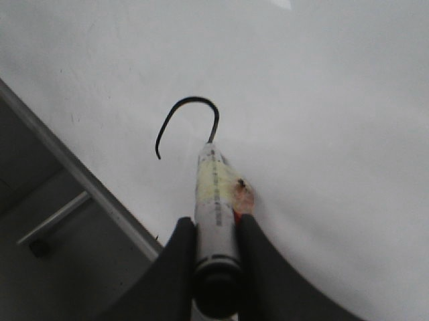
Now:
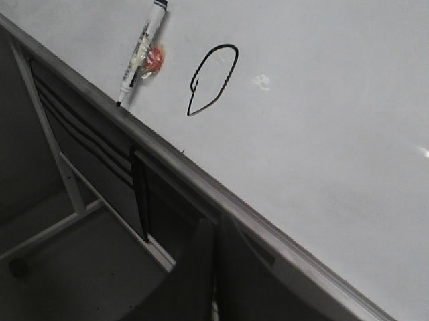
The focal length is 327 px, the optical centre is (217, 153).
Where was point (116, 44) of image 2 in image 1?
[56, 69]
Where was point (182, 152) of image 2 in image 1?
[156, 238]
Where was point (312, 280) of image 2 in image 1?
out of view
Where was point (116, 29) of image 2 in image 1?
[51, 47]
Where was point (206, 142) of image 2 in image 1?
hidden
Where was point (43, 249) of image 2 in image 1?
[61, 227]
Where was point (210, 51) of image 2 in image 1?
[177, 104]
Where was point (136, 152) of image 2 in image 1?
hidden
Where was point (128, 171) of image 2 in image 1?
hidden
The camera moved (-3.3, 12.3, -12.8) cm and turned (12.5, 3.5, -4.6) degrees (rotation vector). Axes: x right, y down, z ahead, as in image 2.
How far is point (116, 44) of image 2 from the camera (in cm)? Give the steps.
In image 1: (56, 69)
Lens distortion: small
Corrected for the turn = (56, 69) rotated by (-12.5, -3.5, 4.6) degrees = (41, 127)
Shift in y = 127 - 44 = 83 px
Pixels from centre = 127 - 153 = -26 px
Depth = (focal length * move down - pixels from centre * move ahead) / shift = (327 * 12.3 - (-26) * (-12.8)) / 83 = (4022.1 - 332.8) / 83 = 3689.3 / 83 = 44.4 cm
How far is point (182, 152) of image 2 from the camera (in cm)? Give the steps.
In image 1: (156, 238)
Lens distortion: small
Corrected for the turn = (156, 238) rotated by (-12.5, -3.5, 4.6) degrees = (118, 315)
Shift in y = 315 - 152 = 163 px
Pixels from centre = 315 - 153 = 162 px
Depth = (focal length * move down - pixels from centre * move ahead) / shift = (327 * 12.3 - 162 * (-12.8)) / 163 = (4022.1 - (-2073.6)) / 163 = 6095.7 / 163 = 37.4 cm
